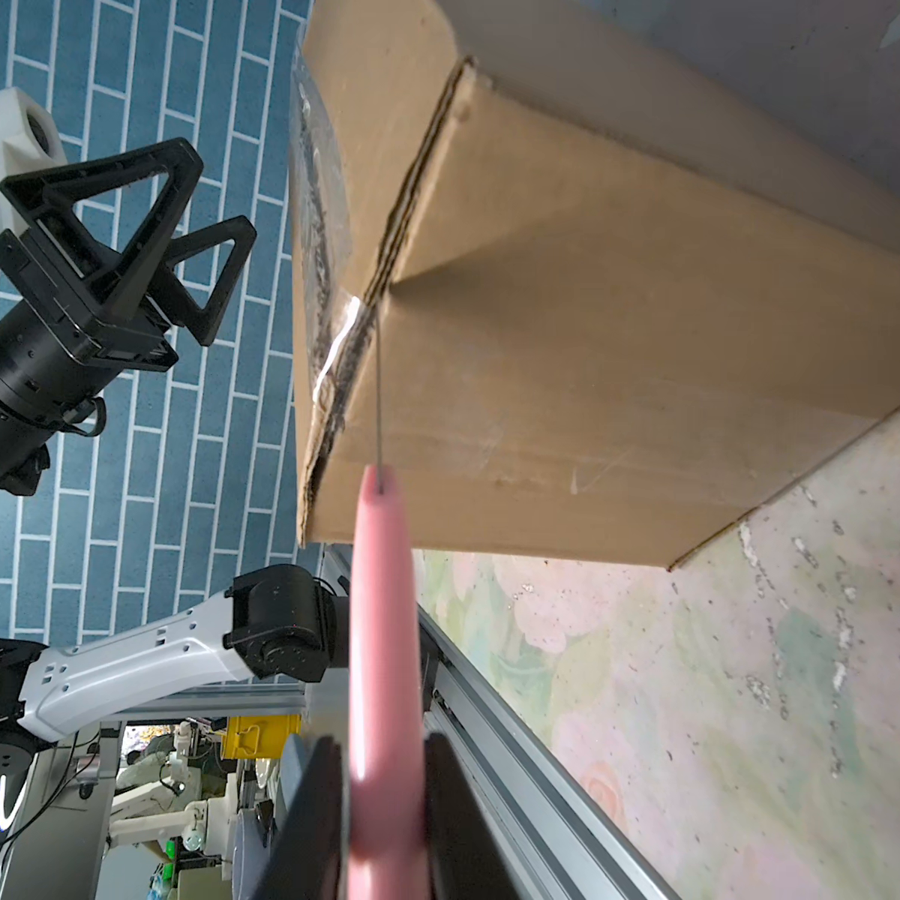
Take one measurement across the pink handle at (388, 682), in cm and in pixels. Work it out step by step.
True size ≈ 1.0 cm
Edges: (349, 682), (419, 682)
Size in pixels = 419 - 349 = 70 px
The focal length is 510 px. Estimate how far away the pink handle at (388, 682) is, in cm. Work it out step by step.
Distance = focal length · true size / size in pixels = 510 · 1.0 / 70 = 7.3 cm
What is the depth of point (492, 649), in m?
0.345
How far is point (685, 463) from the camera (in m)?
0.161
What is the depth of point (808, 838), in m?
0.166
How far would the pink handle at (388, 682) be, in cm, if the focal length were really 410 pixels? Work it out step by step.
Distance = focal length · true size / size in pixels = 410 · 1.0 / 70 = 5.9 cm
